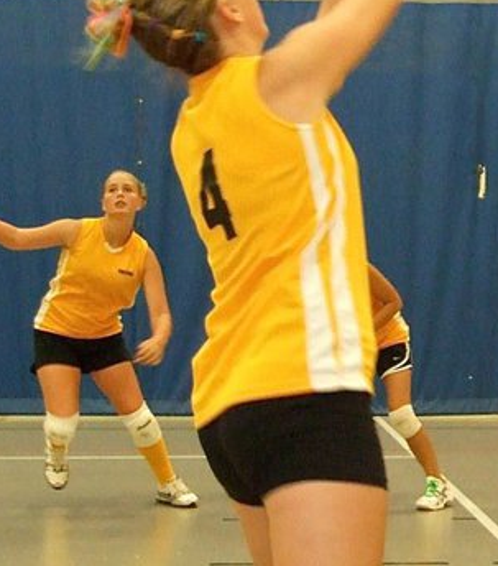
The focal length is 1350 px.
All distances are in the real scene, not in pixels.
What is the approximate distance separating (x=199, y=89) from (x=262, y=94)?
0.59ft

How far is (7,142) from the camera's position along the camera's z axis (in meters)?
10.5

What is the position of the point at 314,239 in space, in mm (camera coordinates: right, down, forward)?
(107, -72, 2229)

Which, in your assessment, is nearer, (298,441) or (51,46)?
(298,441)

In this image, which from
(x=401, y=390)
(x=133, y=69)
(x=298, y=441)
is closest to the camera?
(x=298, y=441)

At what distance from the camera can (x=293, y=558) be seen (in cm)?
211

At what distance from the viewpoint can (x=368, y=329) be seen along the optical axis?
7.42 feet

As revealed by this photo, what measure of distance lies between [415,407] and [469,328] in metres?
0.76

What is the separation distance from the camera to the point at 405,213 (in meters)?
10.8

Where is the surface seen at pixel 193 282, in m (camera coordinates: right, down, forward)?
(-0.44, -0.01, 10.68)

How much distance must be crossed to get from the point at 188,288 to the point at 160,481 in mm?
3849

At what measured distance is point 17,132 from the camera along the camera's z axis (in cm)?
1050

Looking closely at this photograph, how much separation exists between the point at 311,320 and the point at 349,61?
0.42 m

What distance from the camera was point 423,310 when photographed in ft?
35.6

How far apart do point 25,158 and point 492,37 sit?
12.6 feet

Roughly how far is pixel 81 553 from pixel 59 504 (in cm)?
118

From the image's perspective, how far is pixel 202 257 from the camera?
35.0ft

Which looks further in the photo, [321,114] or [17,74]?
[17,74]

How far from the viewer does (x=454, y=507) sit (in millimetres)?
7015

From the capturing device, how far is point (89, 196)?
34.7ft

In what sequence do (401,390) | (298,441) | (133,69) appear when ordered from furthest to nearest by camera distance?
(133,69) → (401,390) → (298,441)

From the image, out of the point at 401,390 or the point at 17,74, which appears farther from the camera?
the point at 17,74

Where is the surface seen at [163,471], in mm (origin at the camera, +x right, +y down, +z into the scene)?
(-434, 947, 6881)
